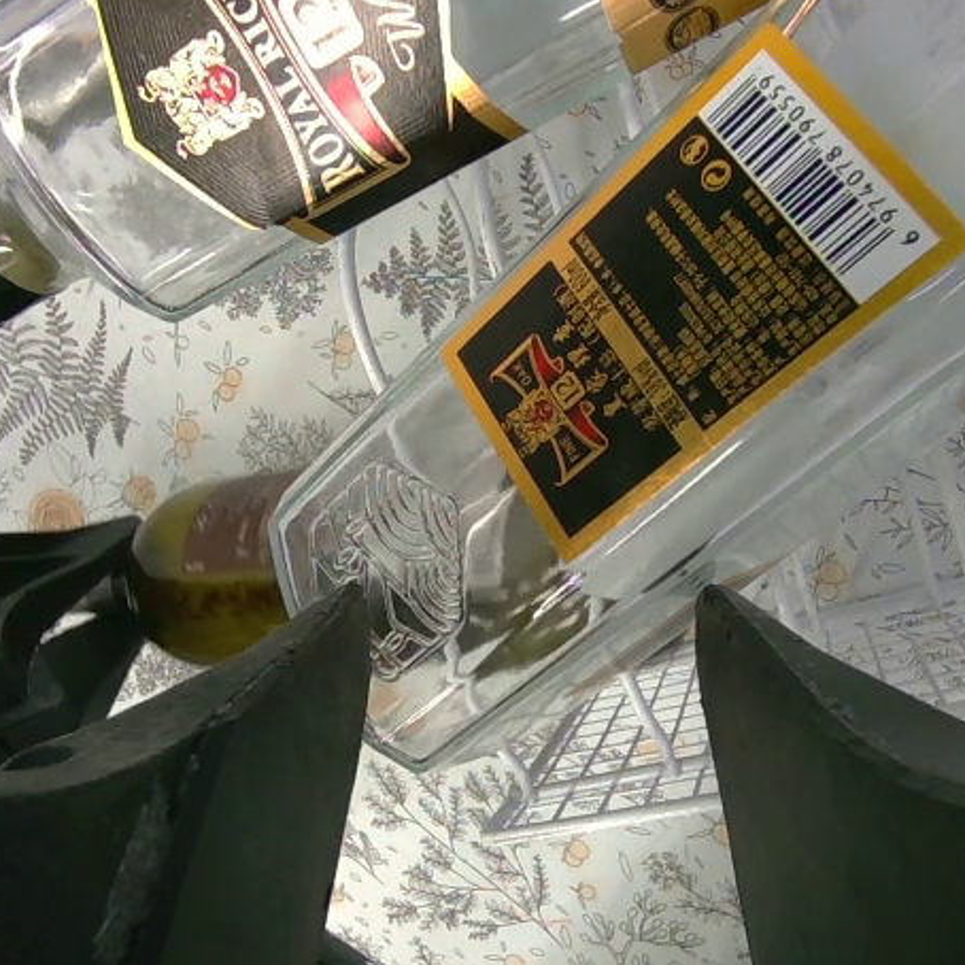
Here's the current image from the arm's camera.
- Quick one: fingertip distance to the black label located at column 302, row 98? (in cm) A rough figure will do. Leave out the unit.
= 10
